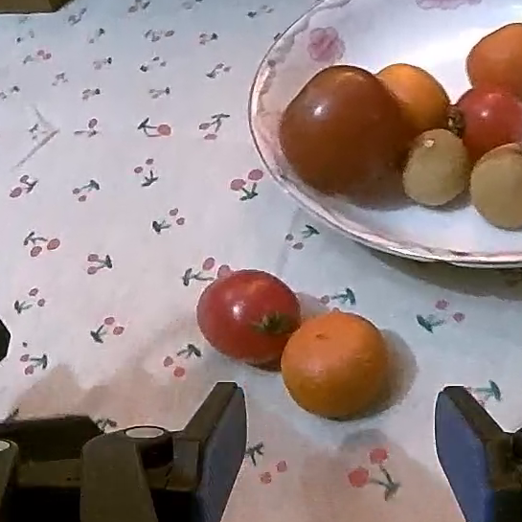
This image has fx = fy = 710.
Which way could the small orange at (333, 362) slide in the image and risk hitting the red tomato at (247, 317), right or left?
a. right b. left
b.
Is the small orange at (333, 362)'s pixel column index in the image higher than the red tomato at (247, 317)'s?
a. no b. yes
b.
